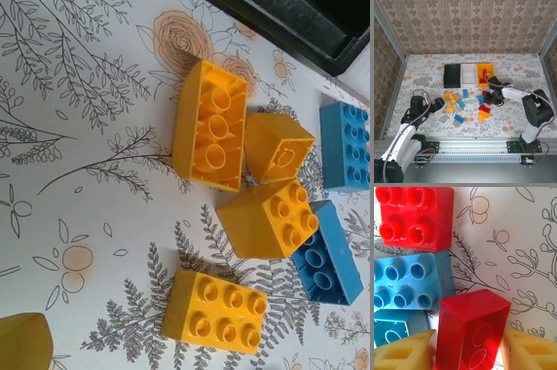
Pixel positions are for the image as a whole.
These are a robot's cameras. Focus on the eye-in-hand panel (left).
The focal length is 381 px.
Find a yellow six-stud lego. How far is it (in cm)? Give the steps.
Location: (213, 311)
Endpoints: (208, 345), (224, 280)
Span in the image = sqrt((224 - 208)^2 + (345 - 280)^2) = 67 px
True span ≈ 3.1 cm
Distance = focal length * true span / span in the image = 381 * 3.1 / 67 = 17.6 cm
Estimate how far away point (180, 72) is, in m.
0.211
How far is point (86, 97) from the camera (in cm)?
17.5
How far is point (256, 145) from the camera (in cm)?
22.5
